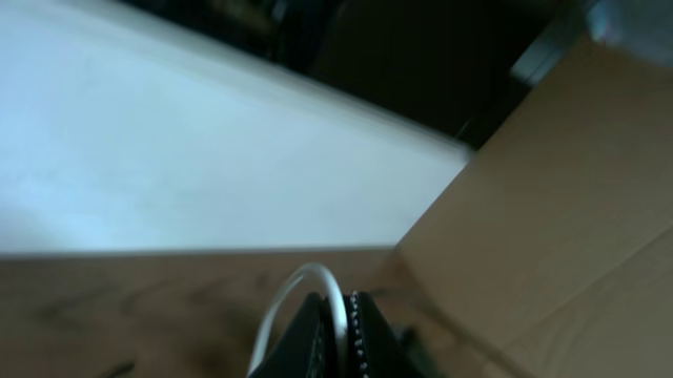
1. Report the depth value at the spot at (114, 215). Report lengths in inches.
Approximately 21 in.
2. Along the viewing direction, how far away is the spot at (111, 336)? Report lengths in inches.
Approximately 19 in.
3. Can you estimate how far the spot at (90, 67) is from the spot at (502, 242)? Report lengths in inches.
Approximately 37 in.
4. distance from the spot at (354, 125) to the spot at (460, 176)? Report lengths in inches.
Approximately 20 in.
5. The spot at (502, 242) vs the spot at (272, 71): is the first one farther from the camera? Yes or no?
Yes.
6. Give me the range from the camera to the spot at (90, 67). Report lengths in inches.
Approximately 15 in.
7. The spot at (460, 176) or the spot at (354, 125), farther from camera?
The spot at (460, 176).
